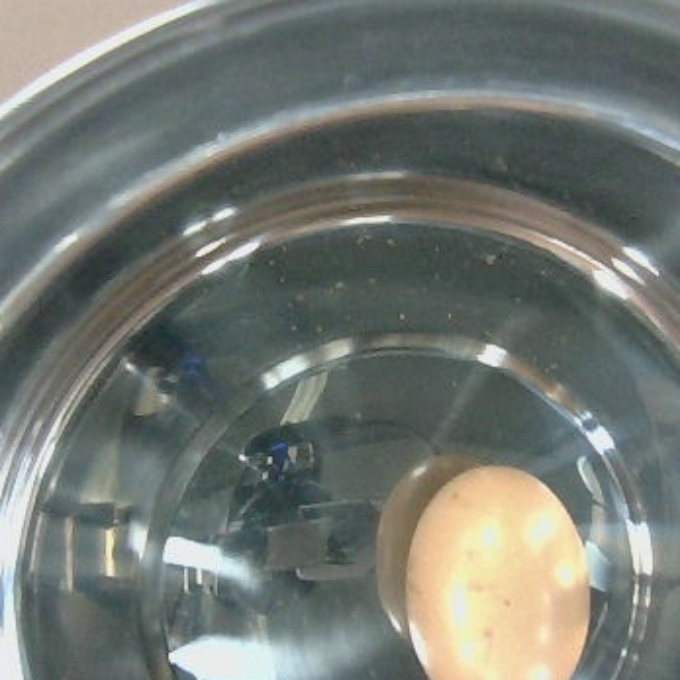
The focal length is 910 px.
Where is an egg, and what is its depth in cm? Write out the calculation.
Location: (496, 592)
Endpoints: (406, 595), (588, 595)
Size in pixels = 588 - 406 = 182 px
Physical size: about 4.4 cm
Depth = focal length * physical size / size in pixels = 910 * 4.4 / 182 = 22.0 cm
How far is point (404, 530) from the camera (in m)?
0.238
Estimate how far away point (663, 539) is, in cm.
24.3
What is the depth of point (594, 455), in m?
0.245
